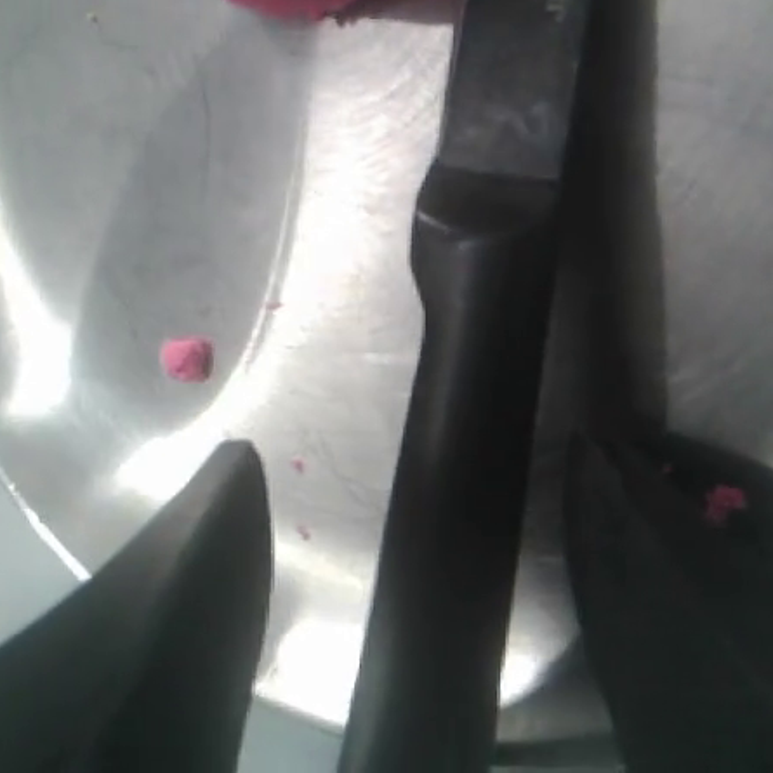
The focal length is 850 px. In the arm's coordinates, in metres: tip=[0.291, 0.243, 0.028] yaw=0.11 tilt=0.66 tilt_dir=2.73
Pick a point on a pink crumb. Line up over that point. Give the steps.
Pink crumb: at (186, 356)
Going straight down, the gripper lands at: (443, 521)
Offset right in the picture ~ -0.055 m
Offset up in the picture ~ 0.022 m
Picture right, in the arm's axes = (cos(yaw), sin(yaw)) = (cos(0.11), sin(0.11)) = (0.994, 0.110)
Picture up, in the arm's axes = (-sin(yaw), cos(yaw)) = (-0.110, 0.994)
Move = offset right * picture right + offset up * picture up = -0.055 * (0.994, 0.110) + 0.022 * (-0.110, 0.994) = (-0.057, 0.016) m
Target = tip + move = (0.291, 0.243) + (-0.057, 0.016) = (0.234, 0.259) m
Length of the move = sqrt((-0.057)**2 + 0.016**2) = 0.059 m
Lined up already (within 0.02 m)? 0.059 >= 0.02, so no
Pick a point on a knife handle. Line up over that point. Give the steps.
Knife handle: at (485, 242)
Going straight down, the gripper lands at: (443, 521)
Offset right in the picture ~ 0.019 m
Offset up in the picture ~ 0.041 m
Picture right, in the arm's axes = (cos(yaw), sin(yaw)) = (cos(0.11), sin(0.11)) = (0.994, 0.110)
Picture up, in the arm's axes = (-sin(yaw), cos(yaw)) = (-0.110, 0.994)
Move = offset right * picture right + offset up * picture up = 0.019 * (0.994, 0.110) + 0.041 * (-0.110, 0.994) = (0.014, 0.043) m
Target = tip + move = (0.291, 0.243) + (0.014, 0.043) = (0.305, 0.286) m
Length of the move = sqrt(0.014**2 + 0.043**2) = 0.045 m
Lined up already (within 0.02 m)? 0.045 >= 0.02, so no
